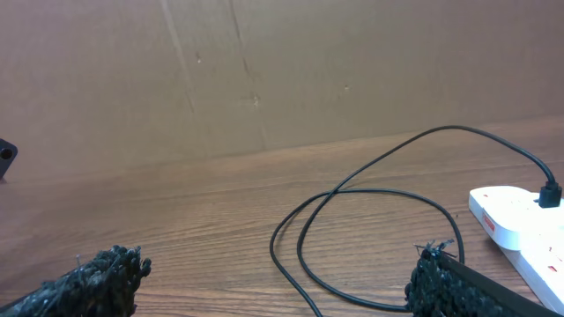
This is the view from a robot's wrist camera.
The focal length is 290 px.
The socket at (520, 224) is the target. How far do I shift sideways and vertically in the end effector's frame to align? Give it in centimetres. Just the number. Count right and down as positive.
(21.6, 9.0)

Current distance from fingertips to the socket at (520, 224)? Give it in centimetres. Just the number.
27.2

